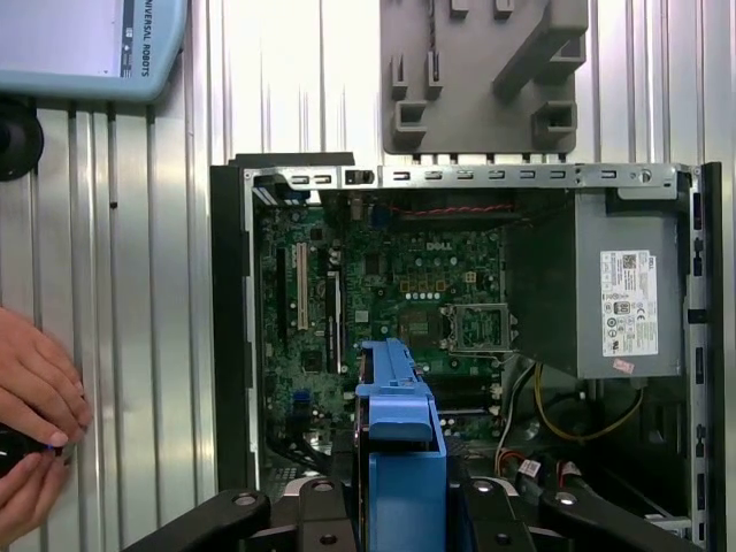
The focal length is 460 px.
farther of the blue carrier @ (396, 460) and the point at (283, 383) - The point at (283, 383).
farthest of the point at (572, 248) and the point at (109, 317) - The point at (109, 317).
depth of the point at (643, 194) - 0.322 m.
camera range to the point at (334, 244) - 0.463 m.
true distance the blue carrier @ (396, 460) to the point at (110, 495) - 0.476 m.
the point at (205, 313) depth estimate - 0.477 m.
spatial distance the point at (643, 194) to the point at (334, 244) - 0.271 m.
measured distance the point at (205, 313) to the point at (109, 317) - 0.100 m.
